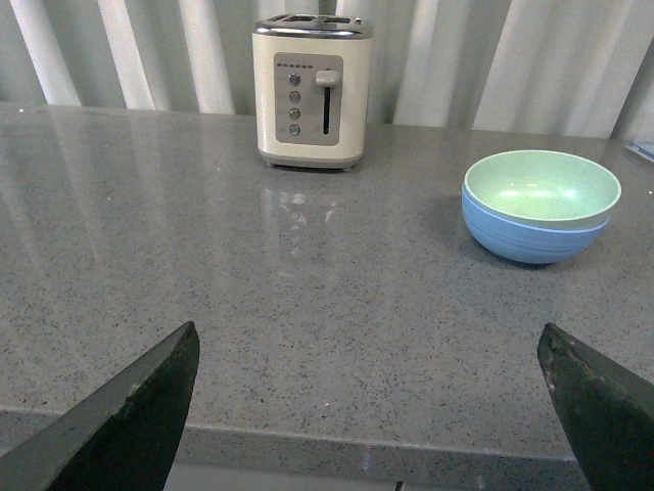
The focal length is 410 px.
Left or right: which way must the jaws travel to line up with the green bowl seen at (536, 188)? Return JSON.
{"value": "right"}

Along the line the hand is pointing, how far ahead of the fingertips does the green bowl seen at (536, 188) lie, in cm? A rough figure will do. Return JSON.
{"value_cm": 35}

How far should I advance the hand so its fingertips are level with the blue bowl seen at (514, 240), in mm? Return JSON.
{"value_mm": 250}

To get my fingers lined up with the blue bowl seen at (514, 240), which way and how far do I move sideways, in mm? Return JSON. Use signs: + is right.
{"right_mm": 164}

